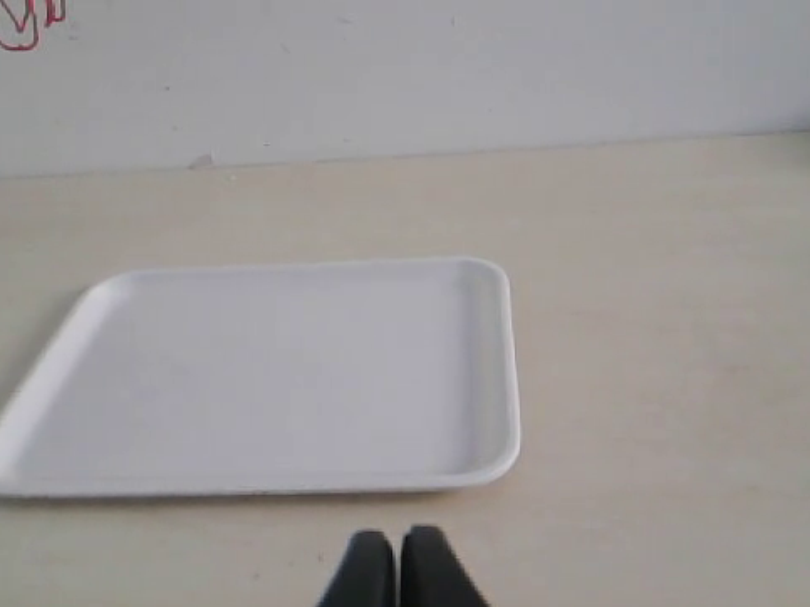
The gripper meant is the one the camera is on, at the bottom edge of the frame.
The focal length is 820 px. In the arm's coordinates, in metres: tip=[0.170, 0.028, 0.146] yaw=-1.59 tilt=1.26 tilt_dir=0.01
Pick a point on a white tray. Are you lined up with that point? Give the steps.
White tray: at (339, 376)
Where the gripper would land, going straight down: below the image
Offset right in the image ≈ -0.041 m
Offset up in the image ≈ 0.268 m
Image right, in the arm's axes = (cos(yaw), sin(yaw)) = (cos(-1.59), sin(-1.59)) = (-0.019, -1.000)
Image up, in the arm's axes = (-sin(yaw), cos(yaw)) = (1.000, -0.019)
Move = offset right * image right + offset up * image up = -0.041 * (-0.019, -1.000) + 0.268 * (1.000, -0.019) = (0.269, 0.036) m
Target = tip + move = (0.170, 0.028) + (0.269, 0.036) = (0.439, 0.064) m
Length of the move = sqrt(0.269^2 + 0.036^2) = 0.271 m
Lined up (within 0.02 m)? 0.271 >= 0.02, so no
